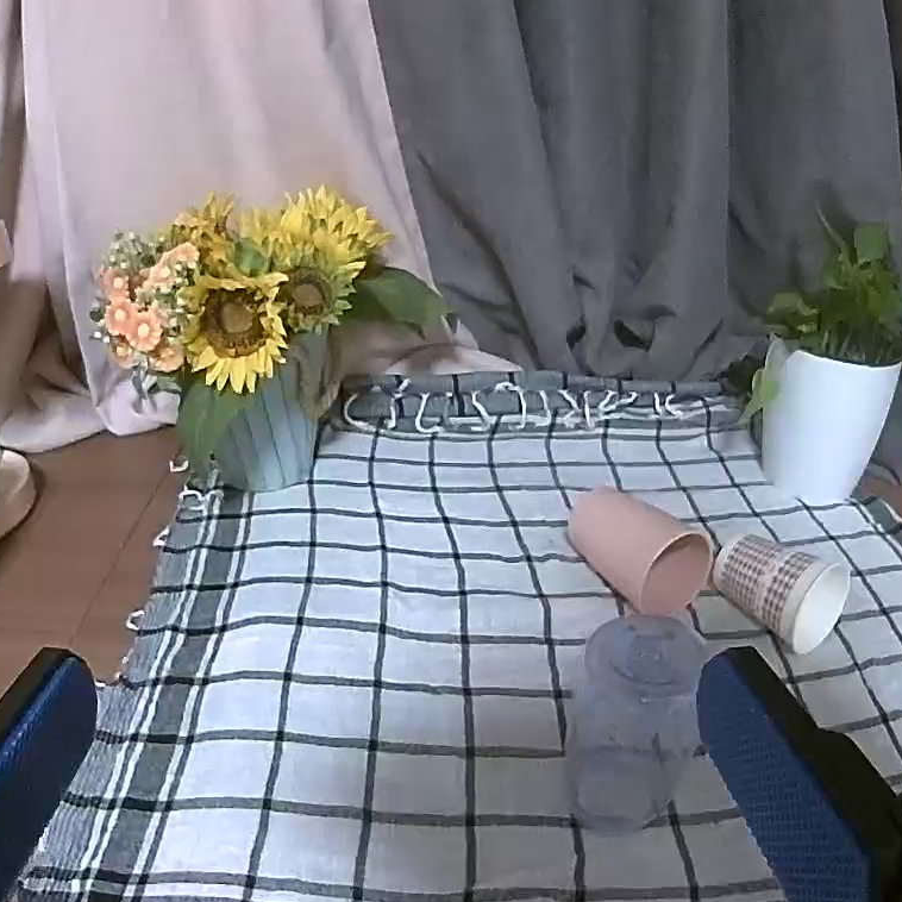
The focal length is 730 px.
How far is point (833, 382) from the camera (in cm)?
58.3
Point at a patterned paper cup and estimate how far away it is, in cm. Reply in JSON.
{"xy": [777, 586], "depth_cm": 47.2}
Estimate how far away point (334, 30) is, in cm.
64.0
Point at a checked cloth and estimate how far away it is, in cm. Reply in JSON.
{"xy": [315, 833], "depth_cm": 37.4}
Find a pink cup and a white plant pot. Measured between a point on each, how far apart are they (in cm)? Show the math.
Pink cup: at (645, 553), depth ≈ 50.5 cm
White plant pot: at (824, 419), depth ≈ 60.7 cm
Difference across the image ≈ 24.6 cm
Depth difference = 60.7 − 50.5 = 10.2 cm
Distance = √(difference across the image² + depth difference²) = √(24.6² + 10.2²) = 26.6 cm
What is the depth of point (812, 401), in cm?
60.7
